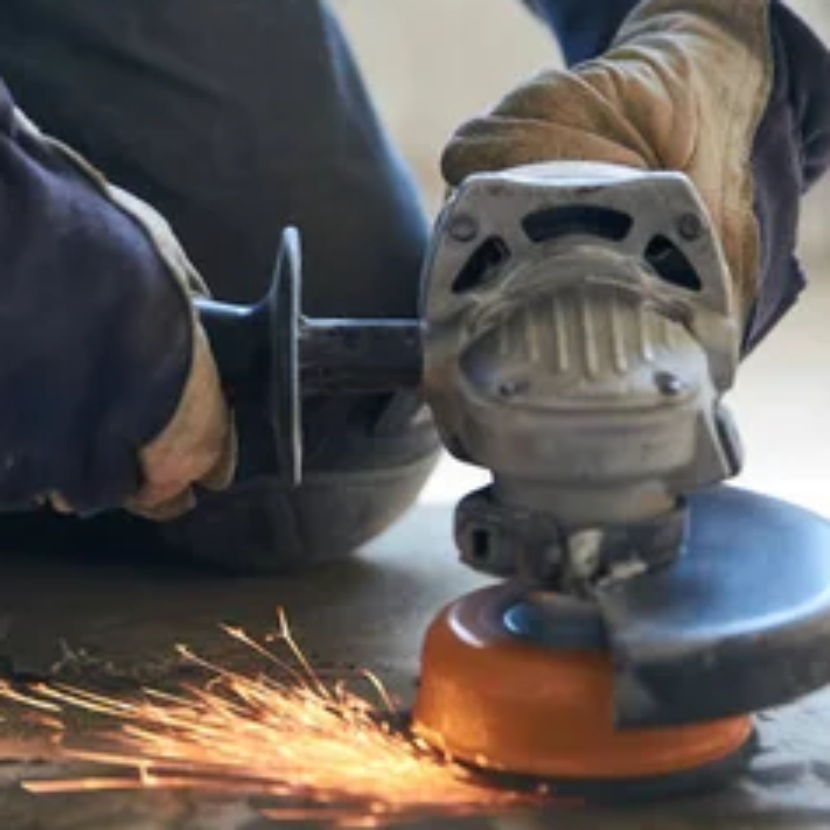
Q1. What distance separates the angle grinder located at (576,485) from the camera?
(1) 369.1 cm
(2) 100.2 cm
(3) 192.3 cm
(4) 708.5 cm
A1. 2

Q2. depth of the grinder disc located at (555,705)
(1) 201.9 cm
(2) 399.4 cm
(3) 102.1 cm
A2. 3

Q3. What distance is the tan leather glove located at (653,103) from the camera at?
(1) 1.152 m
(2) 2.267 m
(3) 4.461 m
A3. 1

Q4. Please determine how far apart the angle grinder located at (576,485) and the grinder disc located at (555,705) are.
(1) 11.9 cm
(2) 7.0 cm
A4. 2

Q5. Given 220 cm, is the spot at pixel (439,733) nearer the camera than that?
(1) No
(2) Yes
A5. 2

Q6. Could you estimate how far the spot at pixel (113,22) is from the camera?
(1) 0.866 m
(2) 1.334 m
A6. 2

